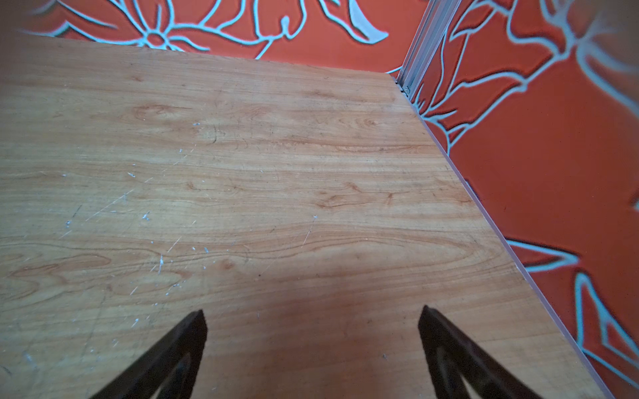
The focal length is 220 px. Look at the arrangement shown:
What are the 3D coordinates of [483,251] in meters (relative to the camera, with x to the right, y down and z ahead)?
(0.180, 0.055, 0.238)

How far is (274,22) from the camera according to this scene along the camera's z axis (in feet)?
1.302

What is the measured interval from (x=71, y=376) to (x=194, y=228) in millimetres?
106

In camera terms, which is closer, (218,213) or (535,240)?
(218,213)

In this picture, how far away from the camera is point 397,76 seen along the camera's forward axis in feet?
1.626

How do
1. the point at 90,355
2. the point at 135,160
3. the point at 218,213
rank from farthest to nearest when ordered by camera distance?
the point at 135,160, the point at 218,213, the point at 90,355

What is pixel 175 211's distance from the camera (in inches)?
8.17

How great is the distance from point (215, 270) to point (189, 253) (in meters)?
0.027

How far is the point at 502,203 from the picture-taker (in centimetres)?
29.0

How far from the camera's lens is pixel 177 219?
203mm

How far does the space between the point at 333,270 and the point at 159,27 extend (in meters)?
0.475

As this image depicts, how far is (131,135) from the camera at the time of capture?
10.00 inches

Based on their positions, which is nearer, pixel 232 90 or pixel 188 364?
pixel 188 364

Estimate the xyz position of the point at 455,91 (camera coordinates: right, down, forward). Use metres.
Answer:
(0.234, -0.160, 0.368)

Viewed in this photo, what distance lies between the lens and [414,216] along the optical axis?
0.249 m

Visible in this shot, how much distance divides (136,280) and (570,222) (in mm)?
403

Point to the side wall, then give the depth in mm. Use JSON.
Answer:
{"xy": [535, 155], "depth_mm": 255}

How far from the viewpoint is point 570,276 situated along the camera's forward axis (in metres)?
0.228
